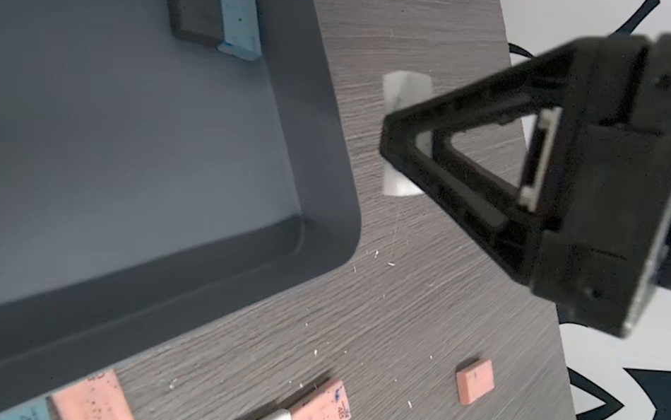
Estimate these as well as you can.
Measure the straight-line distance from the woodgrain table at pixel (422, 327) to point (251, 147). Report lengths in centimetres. around 19.2 centimetres
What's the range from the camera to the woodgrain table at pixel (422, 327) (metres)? around 0.369 metres
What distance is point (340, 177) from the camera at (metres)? around 0.275 metres
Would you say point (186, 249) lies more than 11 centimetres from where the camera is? yes
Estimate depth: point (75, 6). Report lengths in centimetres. around 21.2 centimetres
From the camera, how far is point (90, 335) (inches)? around 7.3 inches
